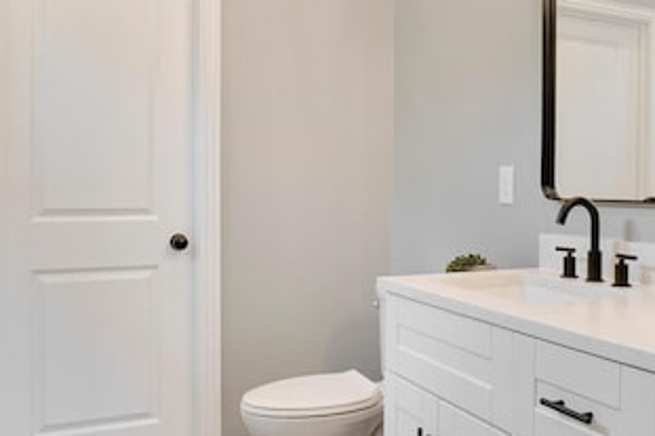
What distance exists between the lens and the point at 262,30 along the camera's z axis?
9.86 feet

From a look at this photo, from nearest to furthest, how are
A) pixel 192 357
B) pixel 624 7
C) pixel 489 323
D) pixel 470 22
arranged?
pixel 489 323
pixel 624 7
pixel 470 22
pixel 192 357

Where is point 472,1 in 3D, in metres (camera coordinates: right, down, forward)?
(0.52, -0.78, 2.54)

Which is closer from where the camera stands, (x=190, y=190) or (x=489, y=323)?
(x=489, y=323)

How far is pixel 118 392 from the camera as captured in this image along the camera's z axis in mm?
2945

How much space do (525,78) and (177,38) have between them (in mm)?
1422

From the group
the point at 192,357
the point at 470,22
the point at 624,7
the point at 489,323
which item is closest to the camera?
the point at 489,323

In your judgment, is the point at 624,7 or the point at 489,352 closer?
the point at 489,352

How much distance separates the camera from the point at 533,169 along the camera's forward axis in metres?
2.21

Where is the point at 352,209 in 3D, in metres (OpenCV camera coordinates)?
(0.12, -0.04, 3.17)

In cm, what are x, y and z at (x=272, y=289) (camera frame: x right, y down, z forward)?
(-21, 29, 306)

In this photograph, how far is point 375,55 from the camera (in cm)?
317

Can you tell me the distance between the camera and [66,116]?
112 inches

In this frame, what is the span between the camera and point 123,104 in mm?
2905

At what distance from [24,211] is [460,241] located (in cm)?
156

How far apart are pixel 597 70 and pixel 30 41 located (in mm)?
2004

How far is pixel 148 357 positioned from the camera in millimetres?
2979

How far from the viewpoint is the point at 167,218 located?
9.76 feet

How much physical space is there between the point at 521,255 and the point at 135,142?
154cm

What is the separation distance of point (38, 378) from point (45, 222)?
0.56m

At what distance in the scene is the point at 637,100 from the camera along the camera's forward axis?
1.76m

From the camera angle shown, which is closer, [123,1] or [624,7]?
[624,7]

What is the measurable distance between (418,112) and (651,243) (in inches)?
56.0
